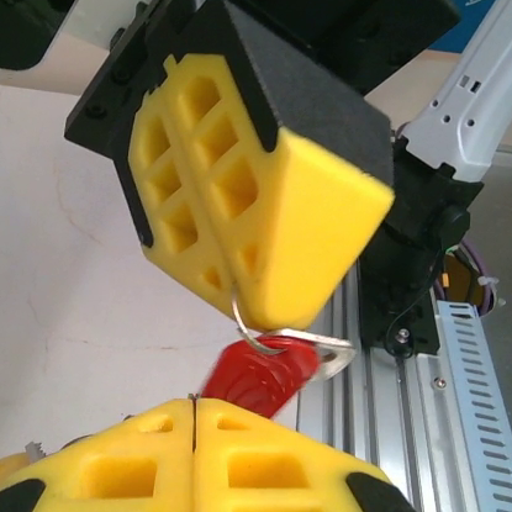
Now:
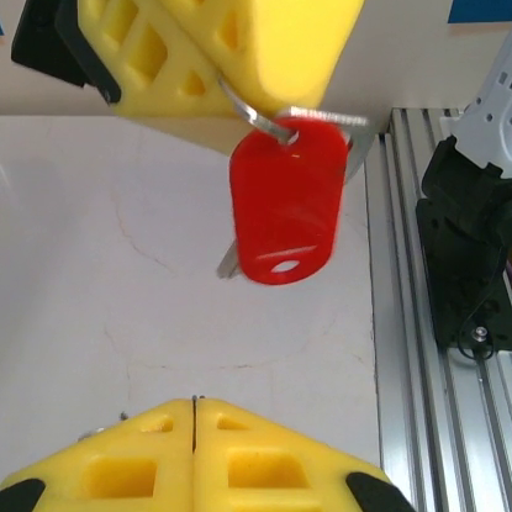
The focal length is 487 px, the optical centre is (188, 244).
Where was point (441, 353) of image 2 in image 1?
[364, 351]
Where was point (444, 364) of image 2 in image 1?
[366, 362]
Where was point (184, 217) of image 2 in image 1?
hidden
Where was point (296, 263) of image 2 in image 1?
moved
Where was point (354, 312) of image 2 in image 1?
hidden
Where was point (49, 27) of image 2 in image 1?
moved
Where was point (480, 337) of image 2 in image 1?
[402, 338]
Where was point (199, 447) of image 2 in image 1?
on the gripper
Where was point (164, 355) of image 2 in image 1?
[87, 331]
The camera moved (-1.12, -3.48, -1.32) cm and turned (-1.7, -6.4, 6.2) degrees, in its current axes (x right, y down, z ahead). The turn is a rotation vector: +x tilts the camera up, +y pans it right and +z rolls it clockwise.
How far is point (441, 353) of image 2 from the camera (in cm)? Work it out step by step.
Match in image 1: (364, 351)
Lens distortion: small
Corrected for the turn = (364, 351) rotated by (1.7, 6.4, -6.2) degrees = (438, 317)
Disparity in y = 317 - 353 = -36 px
Pixels from centre = 317 - 244 = 73 px
Depth = (focal length * move down - pixels from centre * move ahead) / disparity = (487 * (-3.48) - 73 * (-1.32)) / (-36) = (-1694.76 - (-96.36)) / (-36) = -1598.4 / (-36) = 44.4 cm
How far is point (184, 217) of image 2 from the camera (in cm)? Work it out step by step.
Match in image 1: hidden, so can't triangulate
Estimated depth ≈ 60.9 cm
